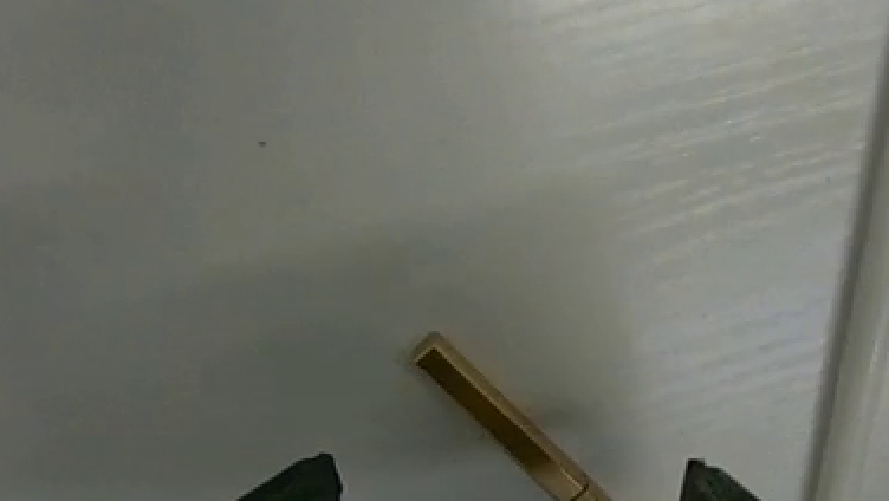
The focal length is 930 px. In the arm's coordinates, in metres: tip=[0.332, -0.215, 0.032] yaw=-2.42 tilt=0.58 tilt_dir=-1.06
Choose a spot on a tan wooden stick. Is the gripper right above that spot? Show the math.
Tan wooden stick: at (547, 469)
Where the gripper would land: (498, 432)
Offset right in the picture ≈ 0.008 m
Offset up in the picture ≈ -0.009 m
Picture right, in the arm's axes = (cos(yaw), sin(yaw)) = (cos(-2.42), sin(-2.42)) = (-0.751, -0.661)
Picture up, in the arm's axes = (-sin(yaw), cos(yaw)) = (0.661, -0.751)
Move = offset right · picture right + offset up · picture up = 0.008 · (-0.751, -0.661) + (-0.009) · (0.661, -0.751) = (-0.012, 0.001) m
New position = tip + move = (0.332, -0.215) + (-0.012, 0.001) = (0.320, -0.214) m
Length of the move = √((-0.012)² + 0.001²) = 0.012 m
Lined up (within 0.02 m)? 0.012 < 0.02, so yes
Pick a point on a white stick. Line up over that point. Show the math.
White stick: at (885, 194)
Where the gripper would land: (498, 432)
Offset right in the picture ≈ 0.068 m
Offset up in the picture ≈ 0.040 m
Picture right, in the arm's axes = (cos(yaw), sin(yaw)) = (cos(-2.42), sin(-2.42)) = (-0.751, -0.661)
Picture up, in the arm's axes = (-sin(yaw), cos(yaw)) = (0.661, -0.751)
Move = offset right · picture right + offset up · picture up = 0.068 · (-0.751, -0.661) + 0.040 · (0.661, -0.751) = (-0.025, -0.075) m
New position = tip + move = (0.332, -0.215) + (-0.025, -0.075) = (0.307, -0.290) m
Length of the move = √((-0.025)² + (-0.075)²) = 0.079 m
Lined up to begin with (within 0.02 m)? 0.079 ≥ 0.02, so no
